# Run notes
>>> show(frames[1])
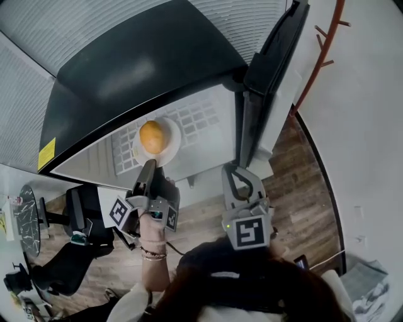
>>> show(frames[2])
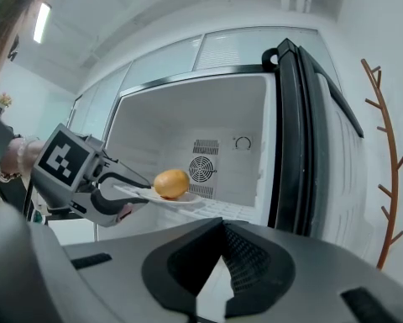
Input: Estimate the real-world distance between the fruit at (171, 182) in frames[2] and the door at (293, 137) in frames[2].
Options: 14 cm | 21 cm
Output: 21 cm
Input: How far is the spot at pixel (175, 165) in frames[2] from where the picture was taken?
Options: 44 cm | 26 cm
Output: 44 cm
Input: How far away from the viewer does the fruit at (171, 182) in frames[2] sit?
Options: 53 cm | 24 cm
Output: 24 cm
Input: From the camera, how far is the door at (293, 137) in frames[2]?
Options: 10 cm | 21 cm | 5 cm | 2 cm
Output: 10 cm
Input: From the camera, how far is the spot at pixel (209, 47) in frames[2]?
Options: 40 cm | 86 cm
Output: 86 cm
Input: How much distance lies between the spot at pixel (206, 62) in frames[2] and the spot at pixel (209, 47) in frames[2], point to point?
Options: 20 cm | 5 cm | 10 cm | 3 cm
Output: 20 cm
